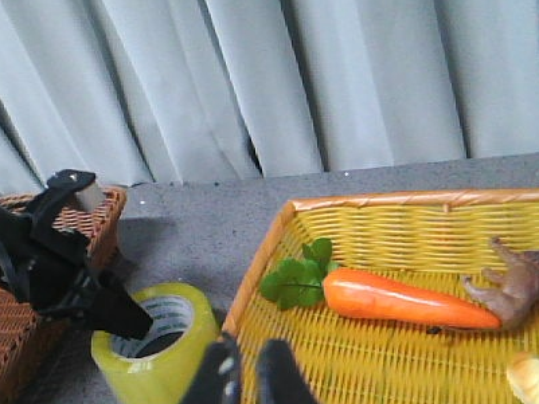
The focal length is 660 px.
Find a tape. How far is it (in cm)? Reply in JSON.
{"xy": [148, 371], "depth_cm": 53.0}
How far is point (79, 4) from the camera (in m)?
0.765
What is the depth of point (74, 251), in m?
0.545
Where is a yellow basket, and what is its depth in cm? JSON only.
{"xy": [424, 403], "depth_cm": 47.5}
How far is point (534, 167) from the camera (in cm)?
68.3
